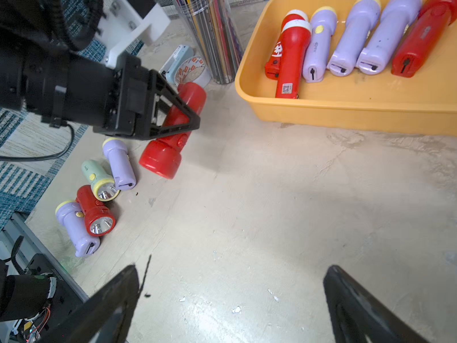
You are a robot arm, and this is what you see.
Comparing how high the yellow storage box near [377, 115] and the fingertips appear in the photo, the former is higher.
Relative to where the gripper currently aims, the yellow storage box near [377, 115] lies 17 cm to the right and 4 cm up.
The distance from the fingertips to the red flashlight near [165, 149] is 18 cm.
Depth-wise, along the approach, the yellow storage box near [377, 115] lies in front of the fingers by 17 cm.
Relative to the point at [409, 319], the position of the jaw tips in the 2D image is higher.
